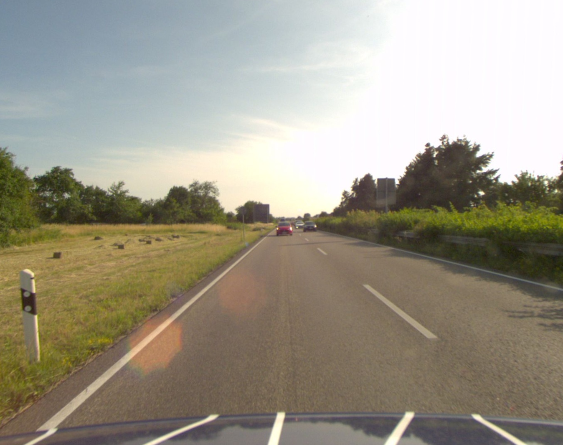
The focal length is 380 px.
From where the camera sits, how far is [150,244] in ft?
108

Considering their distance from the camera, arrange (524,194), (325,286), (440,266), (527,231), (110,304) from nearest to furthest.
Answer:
(110,304), (325,286), (527,231), (440,266), (524,194)

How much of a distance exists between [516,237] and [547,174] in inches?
1424

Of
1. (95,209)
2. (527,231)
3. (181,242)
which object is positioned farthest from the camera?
(95,209)

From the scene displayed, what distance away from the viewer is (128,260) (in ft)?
66.6

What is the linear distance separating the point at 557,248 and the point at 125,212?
71332mm

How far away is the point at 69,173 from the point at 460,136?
7462 cm

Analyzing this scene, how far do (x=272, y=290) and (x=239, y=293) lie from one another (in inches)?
31.4

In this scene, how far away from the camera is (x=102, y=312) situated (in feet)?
24.9

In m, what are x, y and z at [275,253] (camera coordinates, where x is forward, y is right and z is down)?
(19.20, -0.28, 1.57)

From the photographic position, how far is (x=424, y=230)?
56.2 feet

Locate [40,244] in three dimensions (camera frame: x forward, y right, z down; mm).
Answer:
(33081, -20967, 1910)

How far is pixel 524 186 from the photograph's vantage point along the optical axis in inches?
1602

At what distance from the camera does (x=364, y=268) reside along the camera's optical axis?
41.4 feet

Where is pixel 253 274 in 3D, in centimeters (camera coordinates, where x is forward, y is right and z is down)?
(1187, -88, 163)

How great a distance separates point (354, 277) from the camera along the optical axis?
10.5 m

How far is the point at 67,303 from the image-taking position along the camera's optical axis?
9200 mm

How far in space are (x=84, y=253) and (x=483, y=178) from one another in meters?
58.6

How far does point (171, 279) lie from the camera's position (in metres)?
11.3

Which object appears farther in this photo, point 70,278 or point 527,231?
point 70,278

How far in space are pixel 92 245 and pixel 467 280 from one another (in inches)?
1171

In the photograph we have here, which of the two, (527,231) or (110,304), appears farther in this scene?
(527,231)

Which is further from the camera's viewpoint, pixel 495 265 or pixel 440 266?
pixel 440 266
